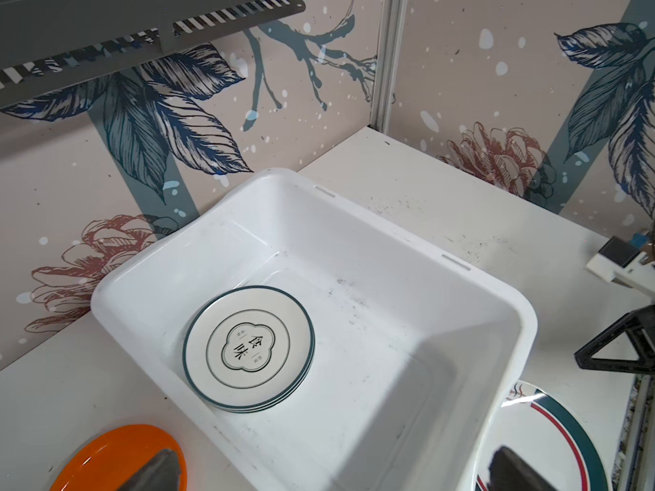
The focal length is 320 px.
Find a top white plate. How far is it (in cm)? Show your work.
Position in the image: (251, 339)
Opposite edges: (217, 297), (278, 397)
Apparent size = √((278 − 217)² + (397 − 297)²) = 117 px
Physical size ≈ 17.6 cm
Depth = focal length × physical size ÷ apparent size = 320 × 17.6 ÷ 117 = 48.1 cm
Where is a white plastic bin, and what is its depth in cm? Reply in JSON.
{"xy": [358, 456], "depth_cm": 40.1}
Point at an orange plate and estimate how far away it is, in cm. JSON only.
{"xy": [114, 456], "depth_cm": 38.4}
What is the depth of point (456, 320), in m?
0.433
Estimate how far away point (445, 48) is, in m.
0.699
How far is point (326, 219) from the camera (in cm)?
48.4
